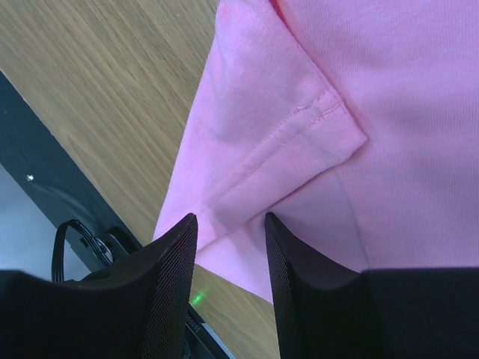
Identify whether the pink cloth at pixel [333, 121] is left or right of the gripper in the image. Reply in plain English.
With respect to the fingers, the pink cloth at pixel [333, 121] is located on the right.

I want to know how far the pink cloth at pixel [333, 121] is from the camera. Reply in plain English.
The camera sees the pink cloth at pixel [333, 121] at a depth of 4.3 inches.

